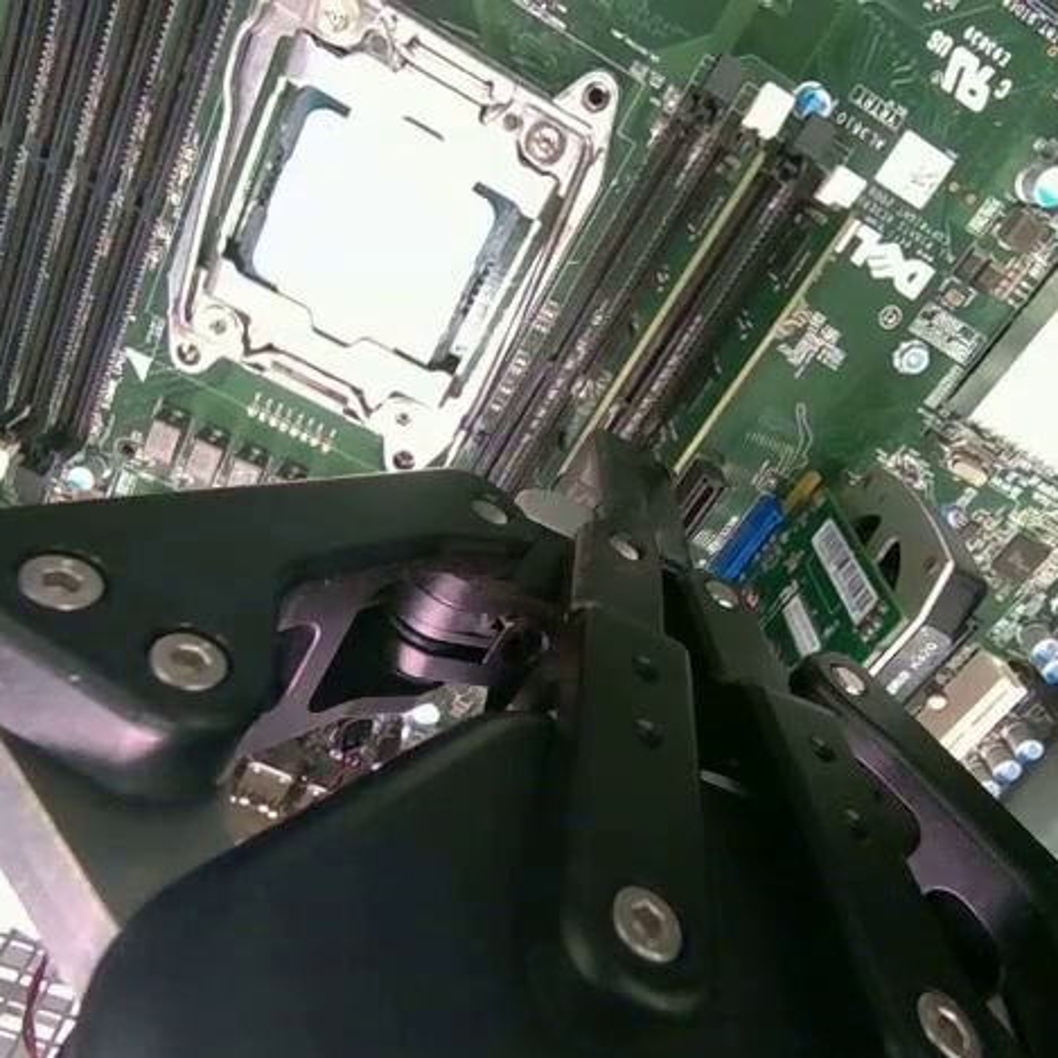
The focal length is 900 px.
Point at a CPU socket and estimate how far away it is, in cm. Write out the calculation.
Position in the image: (391, 201)
Edge pixels: (199, 179), (544, 285)
Size in the image = sqrt((544 - 199)**2 + (285 - 179)**2) = 361 px
Actual size ~ 7.7 cm
Distance = focal length * actual size / size in the image = 900 * 7.7 / 361 = 19.2 cm
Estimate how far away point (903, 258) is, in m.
0.198
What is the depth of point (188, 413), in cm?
21.8
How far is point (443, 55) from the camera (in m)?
0.177
